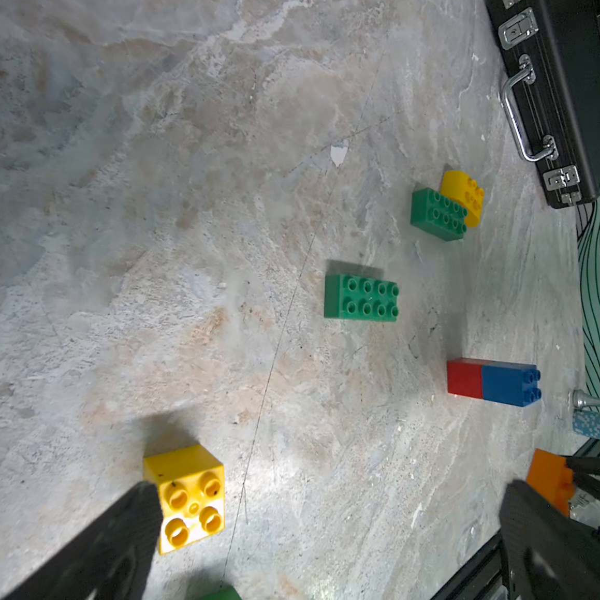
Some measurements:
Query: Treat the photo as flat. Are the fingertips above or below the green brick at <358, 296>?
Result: below
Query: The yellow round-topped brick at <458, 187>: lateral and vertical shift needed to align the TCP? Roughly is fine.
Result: right: 0.14 metres and up: 0.02 metres
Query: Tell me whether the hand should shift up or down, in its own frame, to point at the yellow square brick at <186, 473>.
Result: down
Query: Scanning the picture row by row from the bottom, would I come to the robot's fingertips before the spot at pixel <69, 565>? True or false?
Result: false
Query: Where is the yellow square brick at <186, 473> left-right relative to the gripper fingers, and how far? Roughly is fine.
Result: left: 0.07 metres
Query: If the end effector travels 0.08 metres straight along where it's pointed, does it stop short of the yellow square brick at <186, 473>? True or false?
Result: false
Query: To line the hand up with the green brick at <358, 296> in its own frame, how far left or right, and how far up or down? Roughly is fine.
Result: right: 0.02 metres and down: 0.04 metres
